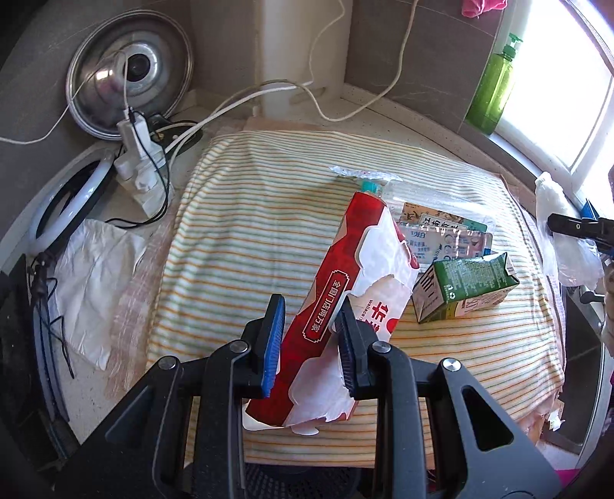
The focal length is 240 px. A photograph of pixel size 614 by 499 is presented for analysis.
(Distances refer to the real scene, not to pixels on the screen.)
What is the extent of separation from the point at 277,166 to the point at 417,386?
323 mm

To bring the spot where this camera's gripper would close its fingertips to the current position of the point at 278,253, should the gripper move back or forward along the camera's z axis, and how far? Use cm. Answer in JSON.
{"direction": "forward", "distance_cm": 12.0}

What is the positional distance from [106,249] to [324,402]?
327 millimetres

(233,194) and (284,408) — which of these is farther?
(233,194)

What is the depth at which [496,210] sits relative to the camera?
1.113 feet

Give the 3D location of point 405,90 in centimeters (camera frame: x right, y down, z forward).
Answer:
(23.6, -37.1, 45.0)

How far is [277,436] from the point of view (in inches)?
6.09

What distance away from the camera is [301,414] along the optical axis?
0.095 meters

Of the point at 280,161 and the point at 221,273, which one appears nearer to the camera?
the point at 221,273

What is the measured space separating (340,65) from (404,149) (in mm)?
297

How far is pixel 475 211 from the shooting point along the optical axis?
243 mm

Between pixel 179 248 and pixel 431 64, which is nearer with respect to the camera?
pixel 179 248

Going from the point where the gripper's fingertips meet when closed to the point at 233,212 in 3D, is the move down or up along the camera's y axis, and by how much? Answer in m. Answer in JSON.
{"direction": "up", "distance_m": 0.073}

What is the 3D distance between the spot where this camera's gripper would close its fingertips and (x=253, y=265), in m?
0.123

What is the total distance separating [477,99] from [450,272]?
0.482 meters

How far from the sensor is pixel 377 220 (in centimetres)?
12.9

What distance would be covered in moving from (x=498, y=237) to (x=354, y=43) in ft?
1.778

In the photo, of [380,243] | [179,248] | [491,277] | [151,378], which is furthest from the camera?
[179,248]

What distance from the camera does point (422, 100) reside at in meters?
0.441

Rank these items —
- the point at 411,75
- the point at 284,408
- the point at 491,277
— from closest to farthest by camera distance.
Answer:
the point at 284,408
the point at 491,277
the point at 411,75

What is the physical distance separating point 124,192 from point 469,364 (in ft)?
1.763

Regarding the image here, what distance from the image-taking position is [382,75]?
1.499 ft

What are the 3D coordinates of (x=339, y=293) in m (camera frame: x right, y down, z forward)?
(0.015, 0.025, 0.114)

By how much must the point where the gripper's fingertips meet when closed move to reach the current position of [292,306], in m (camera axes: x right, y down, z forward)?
(-0.014, 0.024, 0.089)

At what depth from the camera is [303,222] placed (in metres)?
0.275

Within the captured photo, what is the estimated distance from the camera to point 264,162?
0.333 m

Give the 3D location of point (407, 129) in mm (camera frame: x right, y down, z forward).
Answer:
(247, -283, 500)
